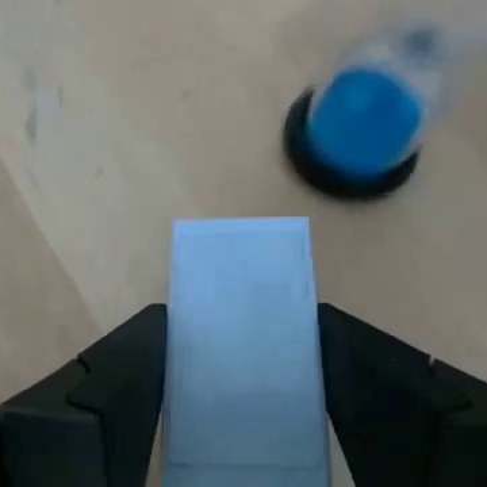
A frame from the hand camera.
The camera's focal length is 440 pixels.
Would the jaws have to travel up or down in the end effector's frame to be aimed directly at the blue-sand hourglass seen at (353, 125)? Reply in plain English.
For pointing at the blue-sand hourglass seen at (353, 125), the required vertical shift in the gripper's frame is up.
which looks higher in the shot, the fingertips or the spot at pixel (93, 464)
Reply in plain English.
The fingertips are higher in the shot.
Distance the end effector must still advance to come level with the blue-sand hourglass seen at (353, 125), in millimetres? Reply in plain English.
The remaining forward travel before the fingers are even with the blue-sand hourglass seen at (353, 125) is 36 millimetres.
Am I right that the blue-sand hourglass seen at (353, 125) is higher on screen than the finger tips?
Yep.
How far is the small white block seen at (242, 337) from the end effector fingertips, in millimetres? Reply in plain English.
From the end effector fingertips to the small white block seen at (242, 337) it is 13 millimetres.
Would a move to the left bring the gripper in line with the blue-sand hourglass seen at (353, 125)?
nope
